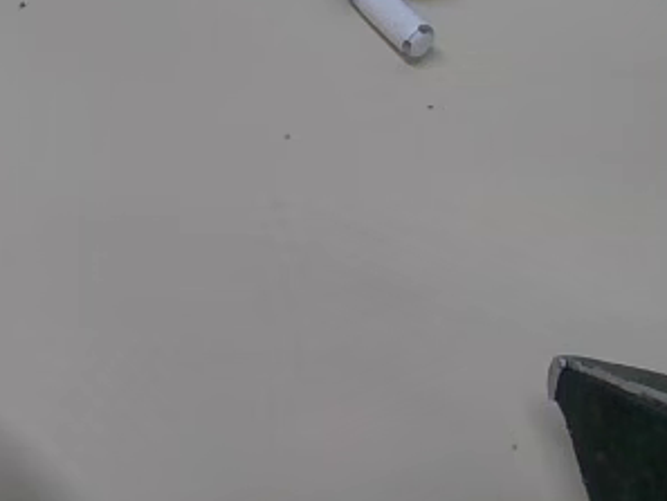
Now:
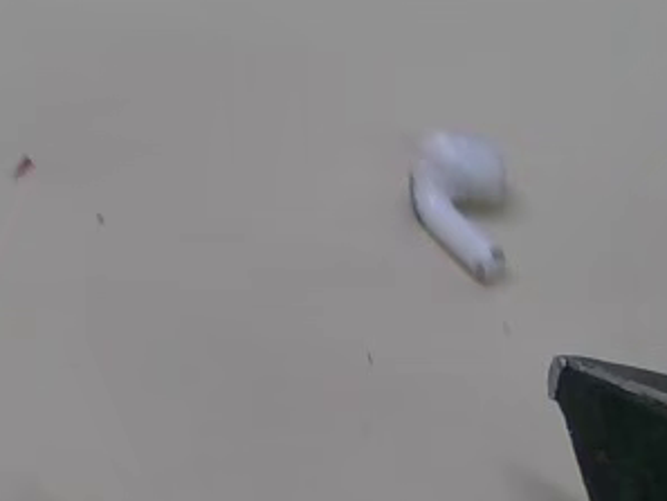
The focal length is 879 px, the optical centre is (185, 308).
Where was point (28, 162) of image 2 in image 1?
out of view
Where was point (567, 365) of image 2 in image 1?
on the gripper
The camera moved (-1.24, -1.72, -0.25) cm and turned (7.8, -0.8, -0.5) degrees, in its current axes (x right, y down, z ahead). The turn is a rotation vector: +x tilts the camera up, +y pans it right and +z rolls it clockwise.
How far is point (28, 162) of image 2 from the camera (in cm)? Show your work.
Same point in image 1: out of view, so can't triangulate
Depth by eye ≈ 19.1 cm
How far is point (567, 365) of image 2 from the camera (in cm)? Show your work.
Same point in image 1: it moves with the camera, so can't triangulate
Depth by eye ≈ 10.2 cm
